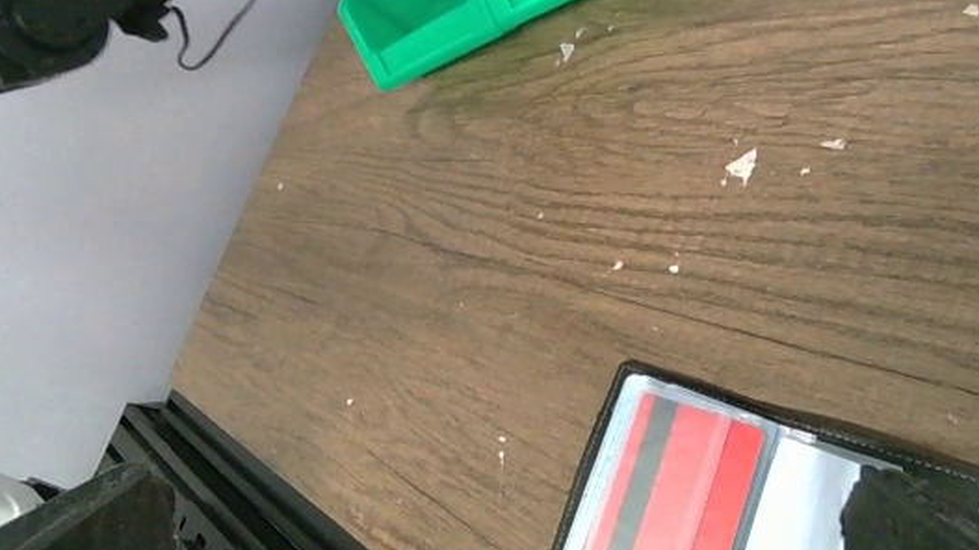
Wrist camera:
Sideways, where's the card holder at pixel <699, 537> compared to the fingertips?
[A] 76 mm left
[B] 76 mm right

[B] 76 mm right

Up or down in my own frame, to aim at the card holder at pixel <699, 537>?
[A] up
[B] down

[B] down

What is the depth gap between the gripper fingertips and the card holder at pixel <699, 537>, along the approach direction only?
[A] 75 mm
[B] 22 mm
[C] 138 mm
[D] 41 mm

[C] 138 mm

